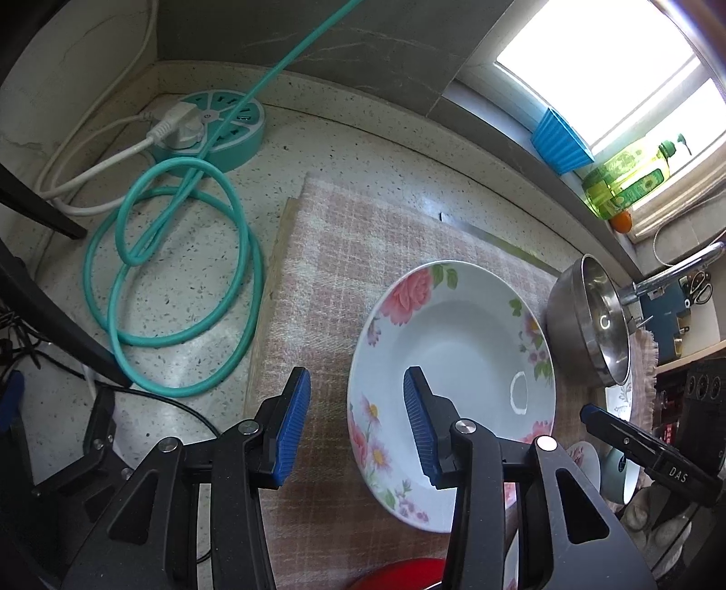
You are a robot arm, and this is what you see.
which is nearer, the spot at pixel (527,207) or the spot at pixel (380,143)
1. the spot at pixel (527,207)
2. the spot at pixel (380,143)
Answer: 2
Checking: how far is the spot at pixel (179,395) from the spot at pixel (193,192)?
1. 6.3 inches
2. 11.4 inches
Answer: 1
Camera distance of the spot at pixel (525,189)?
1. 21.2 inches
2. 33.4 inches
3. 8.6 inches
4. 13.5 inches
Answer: 4
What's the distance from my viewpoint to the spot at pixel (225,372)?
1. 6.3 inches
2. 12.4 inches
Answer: 1
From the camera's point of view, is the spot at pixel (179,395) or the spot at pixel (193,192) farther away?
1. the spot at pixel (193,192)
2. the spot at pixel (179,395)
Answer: 1
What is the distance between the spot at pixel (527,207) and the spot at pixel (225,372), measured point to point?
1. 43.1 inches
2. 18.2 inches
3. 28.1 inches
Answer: 2
